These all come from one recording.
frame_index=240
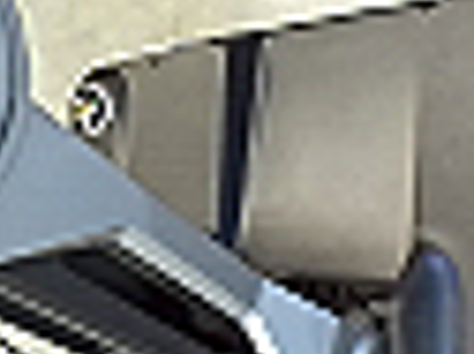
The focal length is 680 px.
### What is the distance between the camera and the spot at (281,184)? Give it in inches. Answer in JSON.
{"value_in": 24.7}

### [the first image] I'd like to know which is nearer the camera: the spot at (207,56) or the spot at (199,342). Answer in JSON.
{"value": "spot at (199,342)"}

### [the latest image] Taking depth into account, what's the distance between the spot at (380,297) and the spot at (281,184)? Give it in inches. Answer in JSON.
{"value_in": 5.8}

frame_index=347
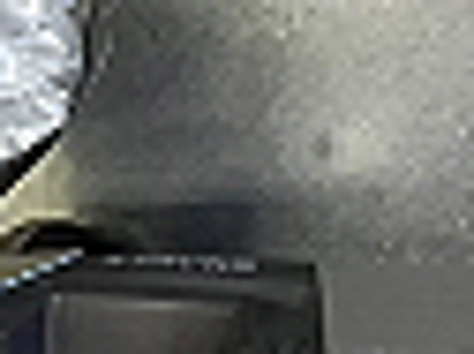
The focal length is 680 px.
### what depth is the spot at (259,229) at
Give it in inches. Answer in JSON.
{"value_in": 25.8}

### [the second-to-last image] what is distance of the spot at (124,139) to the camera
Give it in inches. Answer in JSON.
{"value_in": 28.2}

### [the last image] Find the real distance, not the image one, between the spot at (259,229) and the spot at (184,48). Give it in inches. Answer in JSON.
{"value_in": 7.5}

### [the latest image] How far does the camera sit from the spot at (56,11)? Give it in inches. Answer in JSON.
{"value_in": 17.8}

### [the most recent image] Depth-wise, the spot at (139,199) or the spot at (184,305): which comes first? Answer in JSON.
{"value": "spot at (184,305)"}

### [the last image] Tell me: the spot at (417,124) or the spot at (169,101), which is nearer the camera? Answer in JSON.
{"value": "spot at (417,124)"}

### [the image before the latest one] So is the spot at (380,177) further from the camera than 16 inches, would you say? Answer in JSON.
{"value": true}

